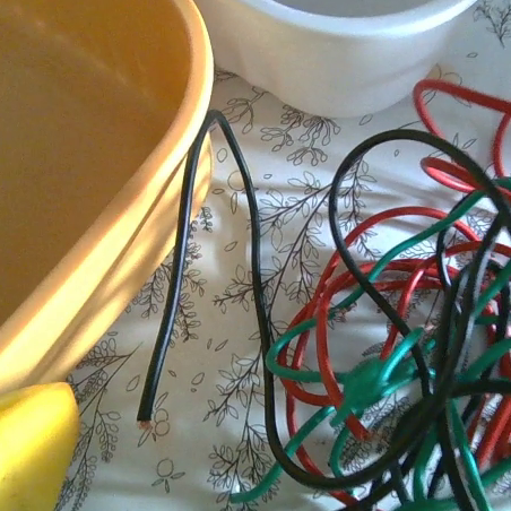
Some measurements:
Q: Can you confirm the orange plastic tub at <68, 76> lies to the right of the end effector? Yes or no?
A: no
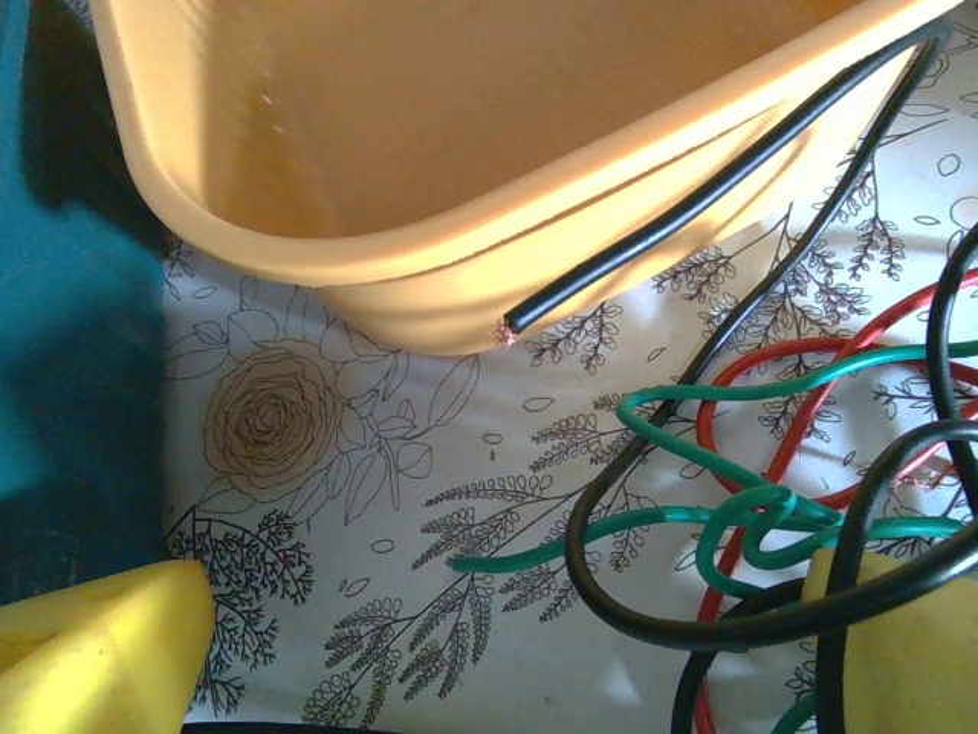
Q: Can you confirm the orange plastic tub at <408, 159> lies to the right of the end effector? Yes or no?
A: no
